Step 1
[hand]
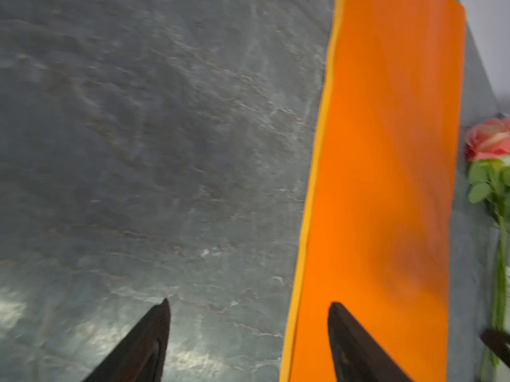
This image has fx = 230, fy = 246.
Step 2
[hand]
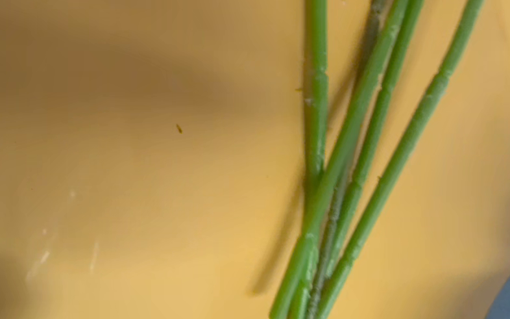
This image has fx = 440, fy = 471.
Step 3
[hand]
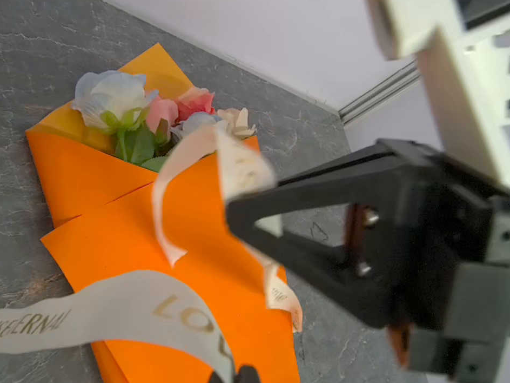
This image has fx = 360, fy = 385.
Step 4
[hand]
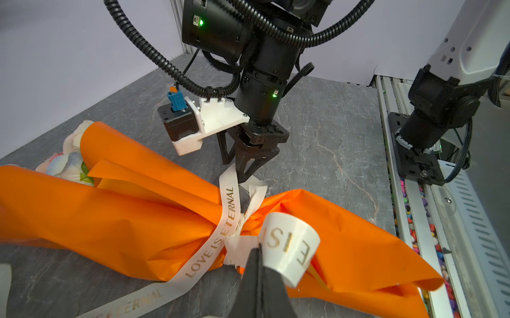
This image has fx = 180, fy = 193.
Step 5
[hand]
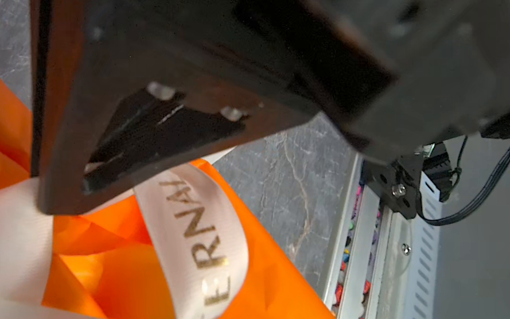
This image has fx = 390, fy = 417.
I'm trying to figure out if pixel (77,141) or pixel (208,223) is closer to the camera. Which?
pixel (77,141)
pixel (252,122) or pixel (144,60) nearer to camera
pixel (144,60)
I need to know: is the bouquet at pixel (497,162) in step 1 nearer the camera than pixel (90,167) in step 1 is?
no
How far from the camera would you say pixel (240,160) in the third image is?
0.174 m
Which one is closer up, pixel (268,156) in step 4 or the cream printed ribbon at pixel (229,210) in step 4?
the cream printed ribbon at pixel (229,210) in step 4
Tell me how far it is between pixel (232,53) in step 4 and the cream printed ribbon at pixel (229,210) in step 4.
0.153 m
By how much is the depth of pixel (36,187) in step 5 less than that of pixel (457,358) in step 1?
0.306 m
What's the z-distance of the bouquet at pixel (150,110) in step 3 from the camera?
0.403 m
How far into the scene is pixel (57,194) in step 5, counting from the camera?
0.094 m
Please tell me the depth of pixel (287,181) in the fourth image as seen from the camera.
0.320 m
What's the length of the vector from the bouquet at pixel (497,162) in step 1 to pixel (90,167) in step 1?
0.582 m
